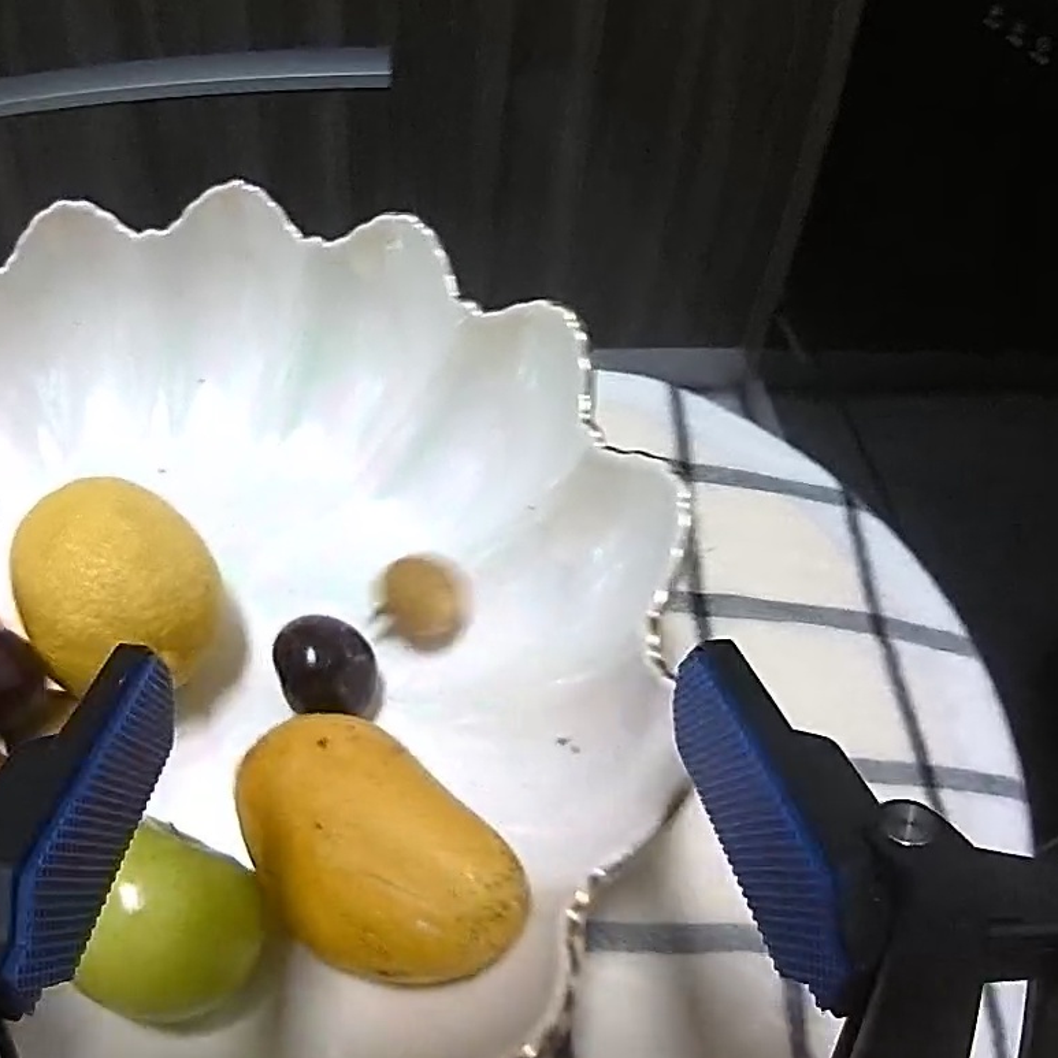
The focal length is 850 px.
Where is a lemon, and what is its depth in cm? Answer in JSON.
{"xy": [117, 581], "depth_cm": 18.8}
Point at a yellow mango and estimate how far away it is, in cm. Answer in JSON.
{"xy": [383, 847], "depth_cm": 15.0}
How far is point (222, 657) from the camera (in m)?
0.228
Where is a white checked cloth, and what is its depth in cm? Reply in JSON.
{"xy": [835, 581], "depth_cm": 25.4}
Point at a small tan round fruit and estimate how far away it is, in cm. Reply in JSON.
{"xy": [423, 585], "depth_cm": 22.9}
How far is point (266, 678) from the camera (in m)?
0.225
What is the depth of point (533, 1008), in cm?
11.9
